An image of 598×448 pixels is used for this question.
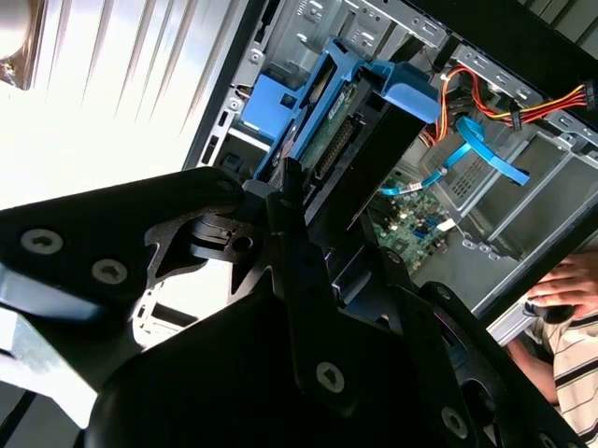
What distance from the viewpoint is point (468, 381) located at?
0.332ft

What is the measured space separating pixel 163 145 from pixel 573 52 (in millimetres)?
426

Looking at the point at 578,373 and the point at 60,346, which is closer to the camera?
the point at 60,346

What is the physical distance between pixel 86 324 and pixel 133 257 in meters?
0.015

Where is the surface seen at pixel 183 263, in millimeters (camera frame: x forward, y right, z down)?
(104, -32, 12)

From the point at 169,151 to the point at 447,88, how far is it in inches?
13.35

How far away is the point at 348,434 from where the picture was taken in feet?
0.203

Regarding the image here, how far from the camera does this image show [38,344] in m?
0.064

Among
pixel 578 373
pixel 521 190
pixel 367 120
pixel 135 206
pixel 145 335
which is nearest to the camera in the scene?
pixel 135 206

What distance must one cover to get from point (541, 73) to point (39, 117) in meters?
0.532

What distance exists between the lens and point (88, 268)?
68 mm

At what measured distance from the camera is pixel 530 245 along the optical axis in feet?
1.225

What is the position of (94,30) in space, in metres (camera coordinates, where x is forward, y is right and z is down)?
(0.404, -0.224, -0.212)

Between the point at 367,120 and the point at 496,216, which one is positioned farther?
the point at 496,216

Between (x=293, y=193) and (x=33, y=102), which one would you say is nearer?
(x=293, y=193)

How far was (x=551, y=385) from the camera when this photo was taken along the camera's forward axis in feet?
2.833

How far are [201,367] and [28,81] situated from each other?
50.6 cm

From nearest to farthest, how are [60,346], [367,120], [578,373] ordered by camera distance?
[60,346] → [367,120] → [578,373]

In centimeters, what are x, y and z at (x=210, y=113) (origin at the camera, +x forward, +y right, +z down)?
(28.4, -6.7, -8.4)

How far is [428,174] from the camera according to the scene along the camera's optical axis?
45.3 centimetres

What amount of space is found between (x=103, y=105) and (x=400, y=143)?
435mm

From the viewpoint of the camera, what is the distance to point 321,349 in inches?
2.81

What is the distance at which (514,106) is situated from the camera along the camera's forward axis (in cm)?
27.7
